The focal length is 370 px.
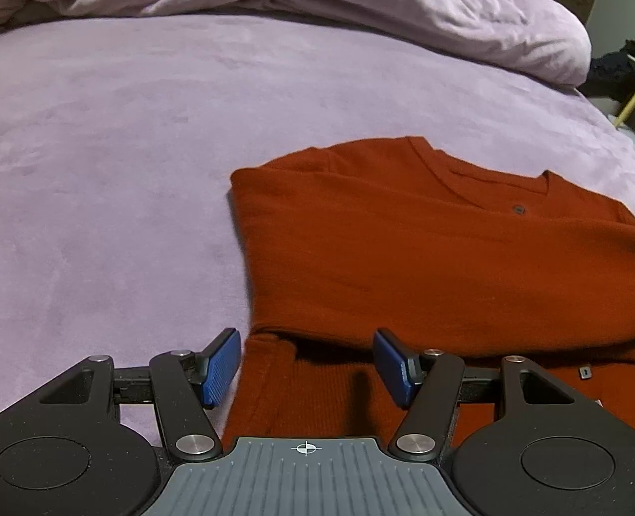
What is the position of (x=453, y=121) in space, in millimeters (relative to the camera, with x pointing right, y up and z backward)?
(172, 169, -424)

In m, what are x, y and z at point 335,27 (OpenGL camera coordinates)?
(0.040, 0.457, -0.642)

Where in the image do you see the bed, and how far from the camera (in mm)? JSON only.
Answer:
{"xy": [103, 164], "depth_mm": 273}

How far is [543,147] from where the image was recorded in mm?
436

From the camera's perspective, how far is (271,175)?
26.7 cm

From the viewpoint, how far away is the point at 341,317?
0.186 metres

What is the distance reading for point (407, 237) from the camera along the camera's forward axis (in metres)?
0.240

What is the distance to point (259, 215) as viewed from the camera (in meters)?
0.243

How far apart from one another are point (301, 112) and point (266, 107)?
0.124ft

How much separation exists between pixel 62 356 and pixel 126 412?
0.181 feet

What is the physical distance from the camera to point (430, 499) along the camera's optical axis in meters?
0.048

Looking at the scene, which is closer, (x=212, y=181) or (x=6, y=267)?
(x=6, y=267)

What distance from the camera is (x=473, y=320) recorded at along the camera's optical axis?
7.12 inches

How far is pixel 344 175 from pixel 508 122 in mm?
339

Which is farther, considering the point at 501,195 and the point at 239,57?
the point at 239,57

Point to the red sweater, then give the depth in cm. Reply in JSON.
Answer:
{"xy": [453, 265], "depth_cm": 22.3}

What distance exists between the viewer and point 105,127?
30.9 cm

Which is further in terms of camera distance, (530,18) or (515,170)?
(530,18)

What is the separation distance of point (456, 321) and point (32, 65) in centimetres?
66.2
